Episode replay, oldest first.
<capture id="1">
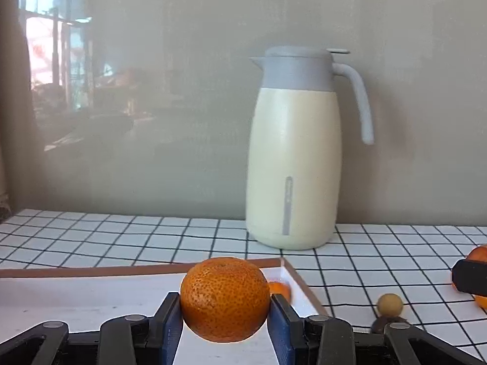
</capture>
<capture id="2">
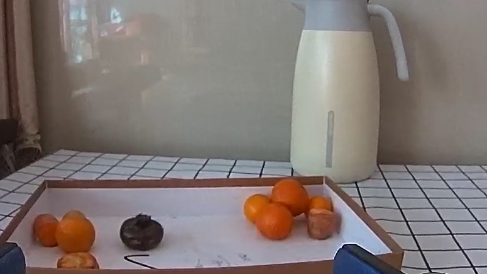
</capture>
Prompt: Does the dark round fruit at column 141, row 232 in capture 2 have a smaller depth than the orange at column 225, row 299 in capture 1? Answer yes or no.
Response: no

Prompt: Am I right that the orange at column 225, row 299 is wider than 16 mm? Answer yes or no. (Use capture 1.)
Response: yes

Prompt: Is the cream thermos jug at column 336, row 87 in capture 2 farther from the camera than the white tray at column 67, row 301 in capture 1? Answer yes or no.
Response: yes

